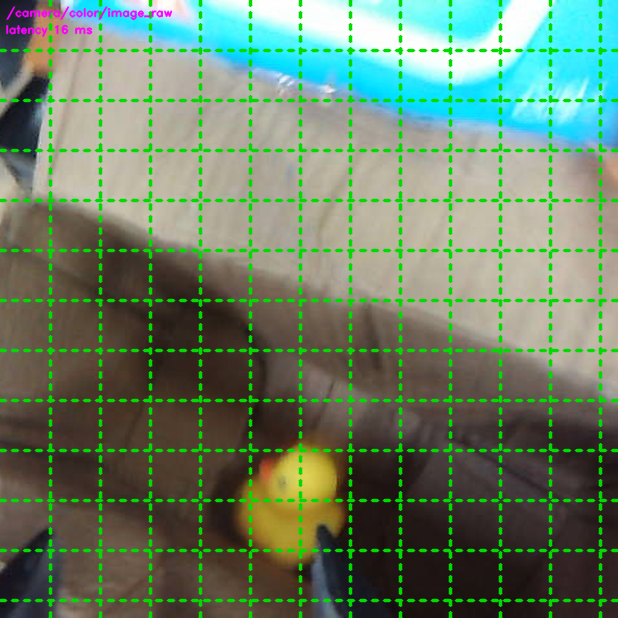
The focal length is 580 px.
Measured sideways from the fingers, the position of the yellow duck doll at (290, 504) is 2.5 cm to the right.
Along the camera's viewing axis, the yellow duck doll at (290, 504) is 23.1 cm out.
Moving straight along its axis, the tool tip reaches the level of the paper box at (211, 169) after 10.1 cm.
